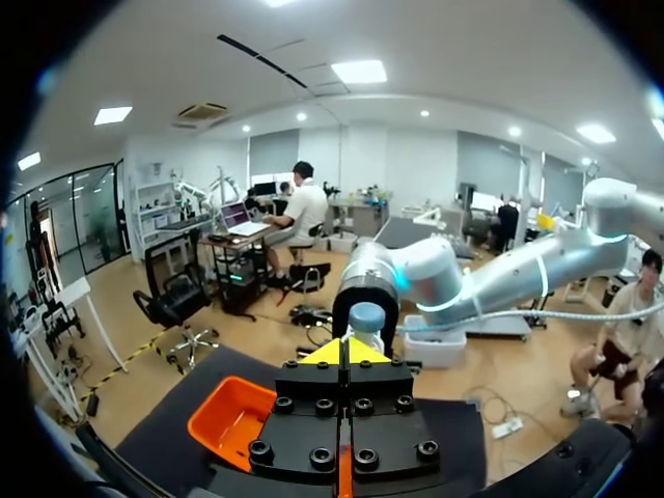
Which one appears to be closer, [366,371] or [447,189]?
[366,371]

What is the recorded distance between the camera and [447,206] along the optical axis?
4.373m

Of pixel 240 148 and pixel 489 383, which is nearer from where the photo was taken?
pixel 489 383

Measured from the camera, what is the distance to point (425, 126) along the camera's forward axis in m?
3.904

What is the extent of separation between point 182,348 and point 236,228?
1156 millimetres

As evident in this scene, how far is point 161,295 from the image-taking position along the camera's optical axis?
3.208ft

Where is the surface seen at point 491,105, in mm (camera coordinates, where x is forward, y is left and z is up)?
(2121, -2236, 2325)

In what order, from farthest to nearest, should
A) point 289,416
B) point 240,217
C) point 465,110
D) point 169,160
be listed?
point 169,160 > point 465,110 > point 240,217 > point 289,416

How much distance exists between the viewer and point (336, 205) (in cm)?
366.6

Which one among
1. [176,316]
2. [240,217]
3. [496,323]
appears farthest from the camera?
[240,217]

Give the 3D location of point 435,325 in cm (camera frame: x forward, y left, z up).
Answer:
(34.2, -15.8, -11.3)

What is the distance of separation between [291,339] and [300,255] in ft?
3.992

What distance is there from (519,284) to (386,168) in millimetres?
4732

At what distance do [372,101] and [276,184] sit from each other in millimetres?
3346

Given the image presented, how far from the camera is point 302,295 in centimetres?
236.8

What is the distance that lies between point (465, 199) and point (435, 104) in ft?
7.090

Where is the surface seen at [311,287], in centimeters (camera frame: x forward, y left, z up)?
(173.2, 24.5, -22.6)

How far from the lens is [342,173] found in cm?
482.8

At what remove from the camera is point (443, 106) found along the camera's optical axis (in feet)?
8.580

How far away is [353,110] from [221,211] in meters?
3.107

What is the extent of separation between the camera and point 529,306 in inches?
72.03

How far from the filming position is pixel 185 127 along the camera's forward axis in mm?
2814

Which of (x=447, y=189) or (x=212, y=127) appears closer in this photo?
(x=212, y=127)
